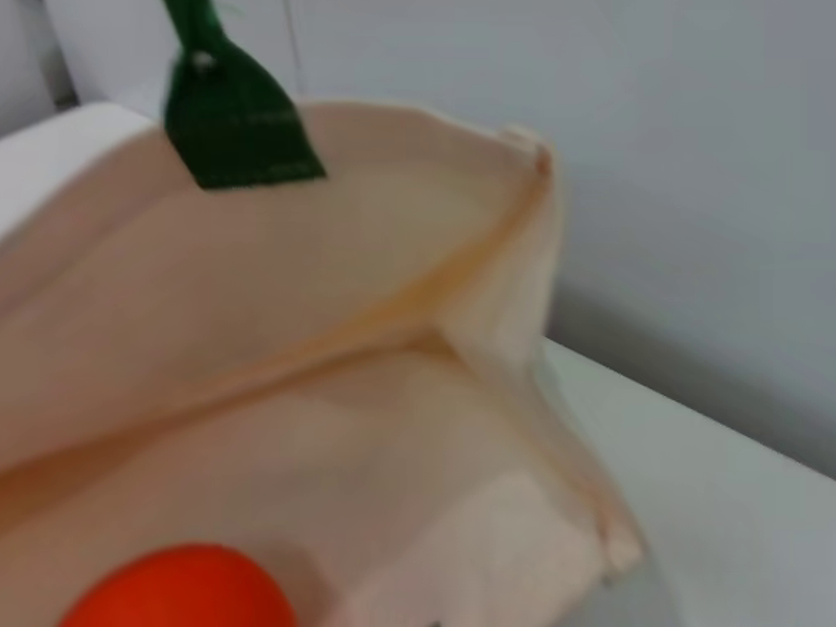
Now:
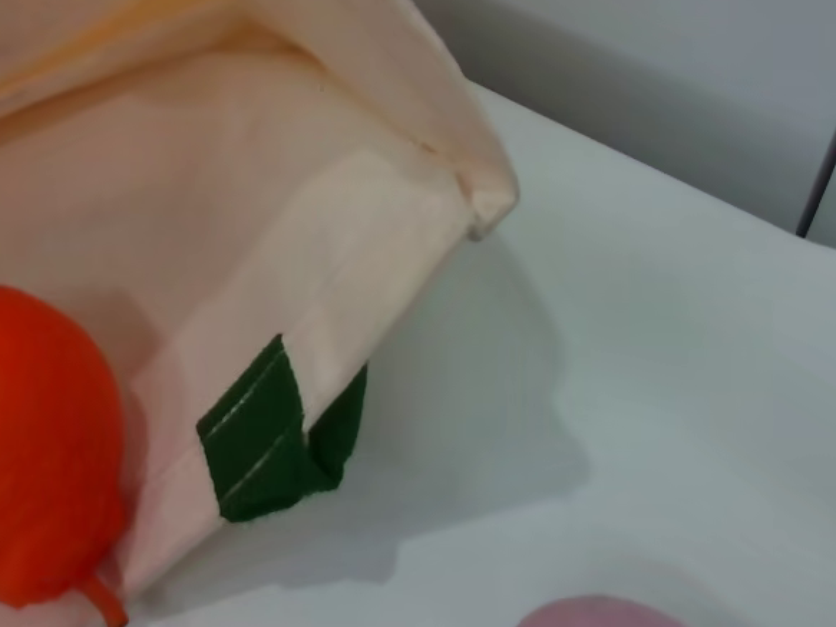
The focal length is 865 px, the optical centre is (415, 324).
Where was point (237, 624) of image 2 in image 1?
out of view
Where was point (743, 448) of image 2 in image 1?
out of view
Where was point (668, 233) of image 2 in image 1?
[744, 485]
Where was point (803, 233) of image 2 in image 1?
out of view
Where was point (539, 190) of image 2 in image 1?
[631, 444]
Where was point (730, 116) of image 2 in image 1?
[791, 387]
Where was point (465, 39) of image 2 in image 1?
[562, 313]
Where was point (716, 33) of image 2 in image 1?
[772, 323]
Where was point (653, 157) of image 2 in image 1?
[727, 415]
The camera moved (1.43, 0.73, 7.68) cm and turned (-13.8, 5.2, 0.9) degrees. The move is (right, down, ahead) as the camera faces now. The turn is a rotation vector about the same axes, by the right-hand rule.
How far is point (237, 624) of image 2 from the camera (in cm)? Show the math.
Match in image 1: out of view, so can't triangulate
Depth by eye ≈ 23.5 cm
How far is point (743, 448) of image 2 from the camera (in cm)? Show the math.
Match in image 1: out of view, so can't triangulate
Depth by eye ≈ 25.8 cm
